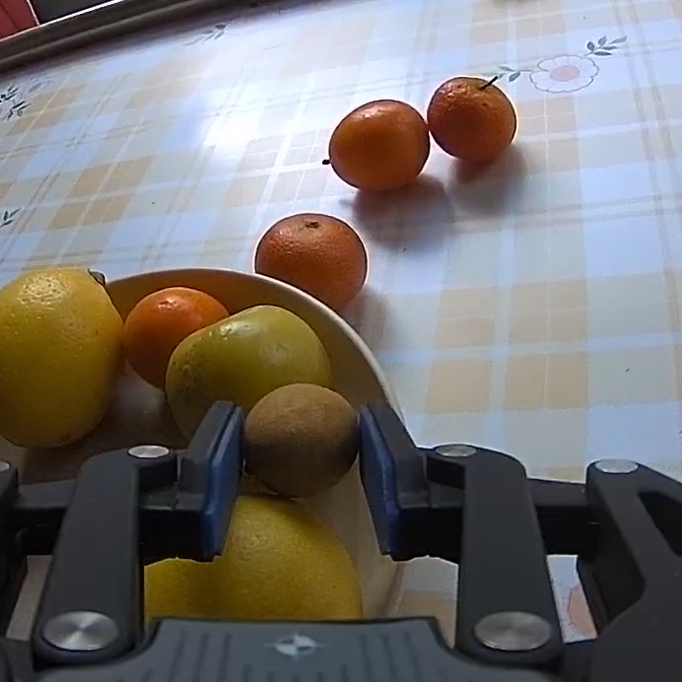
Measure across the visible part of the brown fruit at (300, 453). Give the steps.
Actual size ≈ 2.2 cm
Edge pixels: (300, 383), (300, 499)
Size in the image = 499 - 383 = 116 px
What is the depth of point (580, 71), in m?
0.304
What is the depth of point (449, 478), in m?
0.097
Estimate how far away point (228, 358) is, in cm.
19.0
